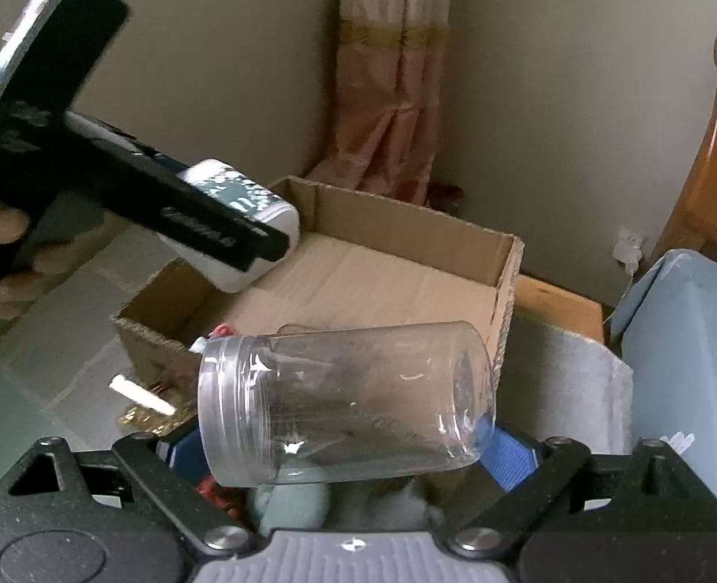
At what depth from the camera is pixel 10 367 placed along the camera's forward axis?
0.296 meters

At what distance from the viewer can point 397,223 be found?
419mm

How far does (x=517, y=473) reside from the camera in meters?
0.103

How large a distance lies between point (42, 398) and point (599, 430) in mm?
481

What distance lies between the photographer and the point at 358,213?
428 millimetres

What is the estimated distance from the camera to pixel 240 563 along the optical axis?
48 mm

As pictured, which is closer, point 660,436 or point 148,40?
point 148,40

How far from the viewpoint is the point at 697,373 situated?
551 mm

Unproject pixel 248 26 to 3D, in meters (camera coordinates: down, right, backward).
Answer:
(-0.445, -0.180, -0.596)

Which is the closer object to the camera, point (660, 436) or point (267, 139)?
point (660, 436)

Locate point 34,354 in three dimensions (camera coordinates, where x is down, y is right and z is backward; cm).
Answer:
(5.4, -30.4, -31.2)

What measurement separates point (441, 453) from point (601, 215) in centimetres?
121.4

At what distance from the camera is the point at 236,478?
4.13 inches

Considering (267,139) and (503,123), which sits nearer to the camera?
(267,139)

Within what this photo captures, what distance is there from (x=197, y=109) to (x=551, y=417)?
61.7cm

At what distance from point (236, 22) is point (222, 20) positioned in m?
0.035

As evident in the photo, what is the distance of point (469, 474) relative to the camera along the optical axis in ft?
0.911
